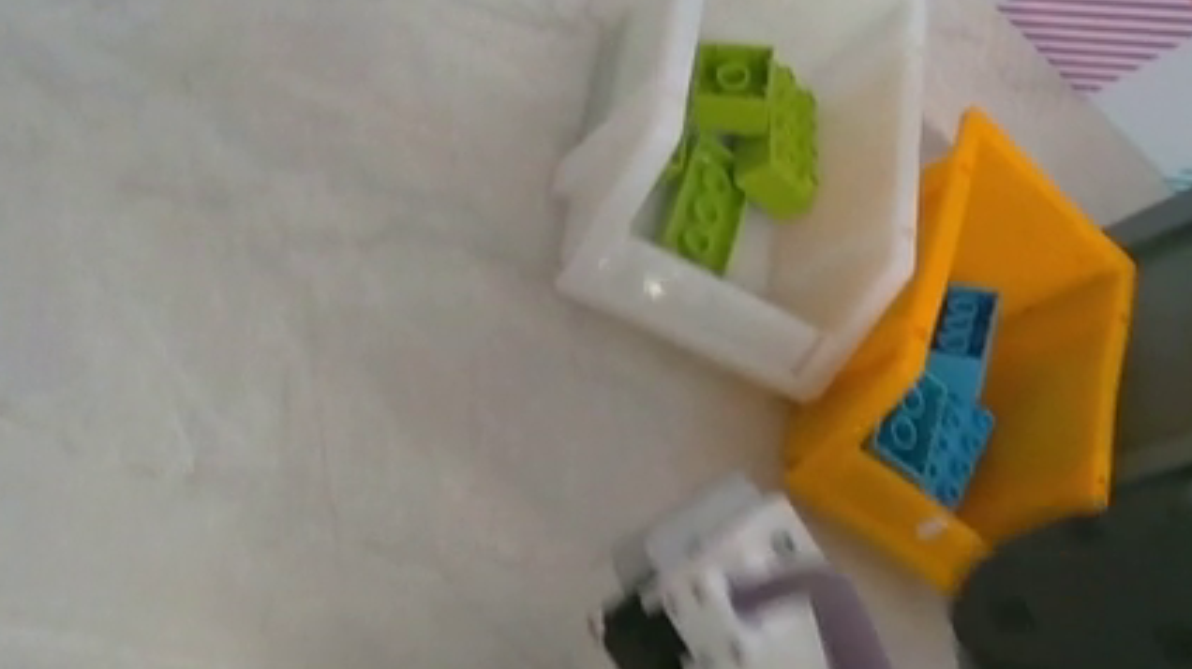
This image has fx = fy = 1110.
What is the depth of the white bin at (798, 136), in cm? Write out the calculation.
Real size: about 13.6 cm
Opposite edges: (603, 47), (915, 190)
Size in pixels = sqrt((915 - 603)^2 + (190 - 47)^2) = 343 px
Distance from the camera = focal length * real size / size in pixels = 1110 * 13.6 / 343 = 44.0 cm
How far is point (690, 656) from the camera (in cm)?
23.3
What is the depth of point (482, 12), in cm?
42.9
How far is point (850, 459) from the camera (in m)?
0.423
